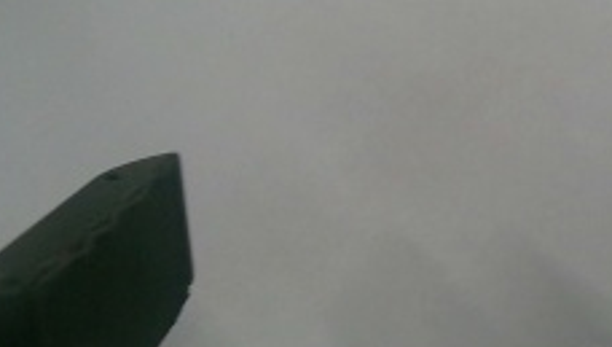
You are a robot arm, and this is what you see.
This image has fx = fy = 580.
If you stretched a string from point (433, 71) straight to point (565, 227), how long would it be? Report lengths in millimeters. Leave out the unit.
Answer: 55
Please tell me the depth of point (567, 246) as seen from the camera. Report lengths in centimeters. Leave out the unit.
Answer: 12.7
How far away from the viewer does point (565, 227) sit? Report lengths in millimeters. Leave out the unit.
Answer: 129
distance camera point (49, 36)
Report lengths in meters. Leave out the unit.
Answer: 0.182
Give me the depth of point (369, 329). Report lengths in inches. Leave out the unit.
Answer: 5.0
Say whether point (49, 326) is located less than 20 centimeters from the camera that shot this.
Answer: yes
